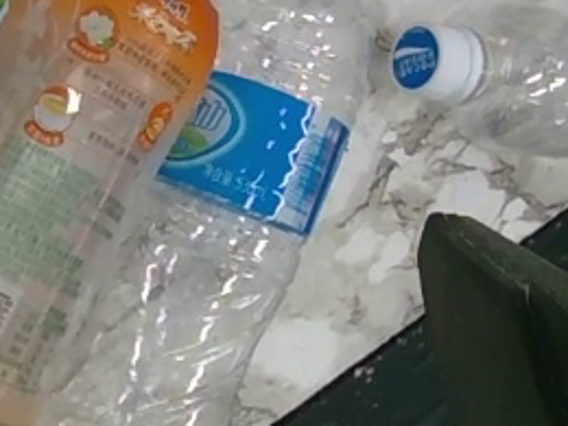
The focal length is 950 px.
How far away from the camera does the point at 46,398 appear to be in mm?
279

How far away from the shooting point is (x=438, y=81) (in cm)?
36.6

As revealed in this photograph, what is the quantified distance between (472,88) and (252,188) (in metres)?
0.119

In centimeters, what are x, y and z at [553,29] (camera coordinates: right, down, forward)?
(11.5, -7.9, 41.3)

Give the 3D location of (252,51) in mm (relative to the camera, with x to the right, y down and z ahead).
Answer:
(-11, -54, 312)

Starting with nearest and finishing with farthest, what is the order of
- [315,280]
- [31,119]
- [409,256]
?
[31,119] < [315,280] < [409,256]

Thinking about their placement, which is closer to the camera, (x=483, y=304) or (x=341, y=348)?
(x=483, y=304)

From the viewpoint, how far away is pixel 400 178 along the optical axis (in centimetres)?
42.3

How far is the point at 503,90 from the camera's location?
0.392 meters

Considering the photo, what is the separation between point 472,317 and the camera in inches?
5.15

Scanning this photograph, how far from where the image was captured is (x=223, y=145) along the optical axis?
301 mm

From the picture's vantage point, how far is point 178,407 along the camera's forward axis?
30.2 cm

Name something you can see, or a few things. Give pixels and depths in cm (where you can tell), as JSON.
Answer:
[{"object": "orange bottle", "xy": [36, 239], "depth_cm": 25.8}, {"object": "clear blue-labelled bottle", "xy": [232, 215]}]

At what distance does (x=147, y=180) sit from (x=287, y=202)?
47mm

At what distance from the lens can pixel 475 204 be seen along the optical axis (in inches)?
17.90

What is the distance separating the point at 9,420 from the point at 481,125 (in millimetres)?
239

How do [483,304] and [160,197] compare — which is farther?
[160,197]

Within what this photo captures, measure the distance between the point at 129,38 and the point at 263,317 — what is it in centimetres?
10.5
